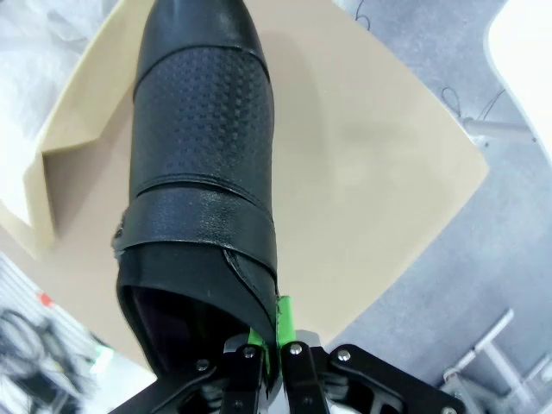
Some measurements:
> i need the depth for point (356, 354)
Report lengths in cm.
9.7 centimetres
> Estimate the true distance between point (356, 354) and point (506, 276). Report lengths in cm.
181.3 centimetres
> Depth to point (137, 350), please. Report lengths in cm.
45.7 centimetres
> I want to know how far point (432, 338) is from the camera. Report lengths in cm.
149.2 centimetres
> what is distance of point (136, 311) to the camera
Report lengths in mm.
116 millimetres
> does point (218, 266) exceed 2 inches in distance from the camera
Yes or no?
yes
